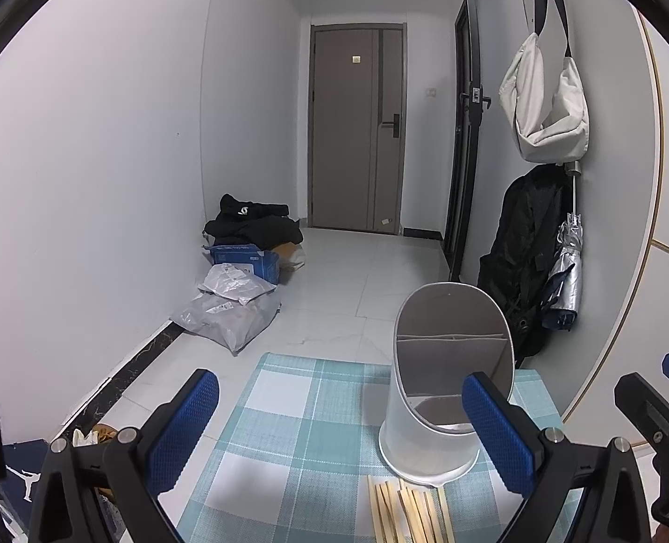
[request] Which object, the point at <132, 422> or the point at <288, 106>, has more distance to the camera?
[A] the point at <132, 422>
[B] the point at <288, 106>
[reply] B
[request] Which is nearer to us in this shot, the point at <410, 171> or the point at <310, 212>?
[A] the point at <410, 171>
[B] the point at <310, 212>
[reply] A
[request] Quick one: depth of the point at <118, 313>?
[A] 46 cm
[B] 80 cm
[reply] B
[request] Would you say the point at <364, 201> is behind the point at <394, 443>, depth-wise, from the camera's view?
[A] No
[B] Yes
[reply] B
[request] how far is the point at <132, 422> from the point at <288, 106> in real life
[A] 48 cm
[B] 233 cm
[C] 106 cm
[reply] B
